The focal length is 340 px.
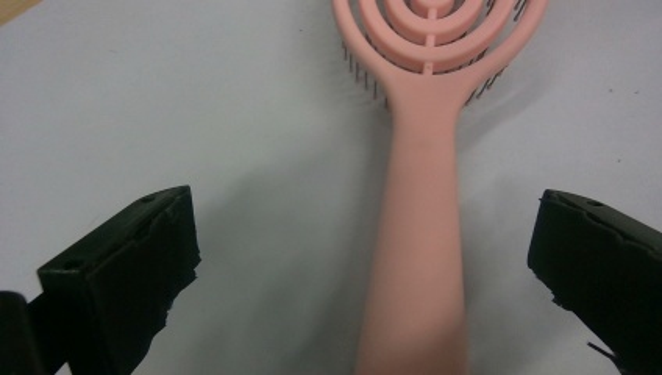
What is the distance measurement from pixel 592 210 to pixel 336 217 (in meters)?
0.079

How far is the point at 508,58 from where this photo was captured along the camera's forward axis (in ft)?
0.359

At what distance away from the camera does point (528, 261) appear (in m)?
0.090

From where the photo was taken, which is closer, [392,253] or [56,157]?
[392,253]

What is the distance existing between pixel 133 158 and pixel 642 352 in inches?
7.01

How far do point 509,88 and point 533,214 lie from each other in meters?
0.052

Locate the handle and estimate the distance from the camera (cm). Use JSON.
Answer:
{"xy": [419, 258], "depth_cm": 9.1}

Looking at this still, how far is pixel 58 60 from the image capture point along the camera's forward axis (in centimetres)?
18.1

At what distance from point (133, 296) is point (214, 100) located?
112 mm

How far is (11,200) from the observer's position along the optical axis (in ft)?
0.513

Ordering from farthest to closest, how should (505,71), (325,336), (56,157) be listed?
(56,157), (505,71), (325,336)

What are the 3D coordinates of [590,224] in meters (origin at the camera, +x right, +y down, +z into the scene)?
(0.055, 0.008, 0.071)

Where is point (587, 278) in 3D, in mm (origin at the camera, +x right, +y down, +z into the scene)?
(55, 20, 72)

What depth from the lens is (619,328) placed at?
2.61 inches

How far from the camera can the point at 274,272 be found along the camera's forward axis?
0.126 m

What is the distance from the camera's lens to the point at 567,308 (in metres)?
0.079

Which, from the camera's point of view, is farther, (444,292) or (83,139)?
(83,139)

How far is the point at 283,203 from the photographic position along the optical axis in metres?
0.134
